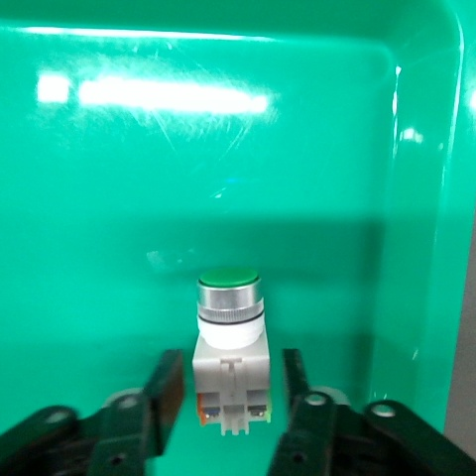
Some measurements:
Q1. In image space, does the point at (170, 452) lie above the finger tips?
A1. no

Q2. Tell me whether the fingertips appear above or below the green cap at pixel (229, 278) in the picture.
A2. below

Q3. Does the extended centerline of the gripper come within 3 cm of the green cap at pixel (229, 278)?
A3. no

